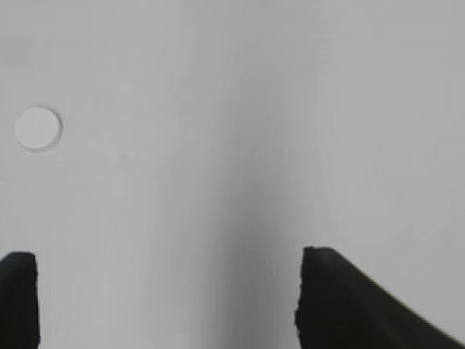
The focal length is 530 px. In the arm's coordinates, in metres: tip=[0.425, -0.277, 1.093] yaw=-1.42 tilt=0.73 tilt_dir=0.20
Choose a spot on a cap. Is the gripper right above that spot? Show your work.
Cap: pixel (38, 129)
Going straight down, the gripper lands at: (179, 327)
Gap right in the image ≈ -0.123 m
Gap up in the image ≈ 0.170 m
Image right, in the arm's axes = (cos(yaw), sin(yaw)) = (cos(-1.42), sin(-1.42)) = (0.150, -0.989)
Image up, in the arm's axes = (-sin(yaw), cos(yaw)) = (0.989, 0.150)
Move = gap right × image right + gap up × image up = -0.123 × (0.150, -0.989) + 0.170 × (0.989, 0.150) = (0.150, 0.147) m
Goal = tip + move = (0.425, -0.277) + (0.150, 0.147) = (0.575, -0.130) m
Distance to move = √(0.150² + 0.147²) = 0.210 m
Lined up (within 0.02 m)? 0.210 ≥ 0.02, so no
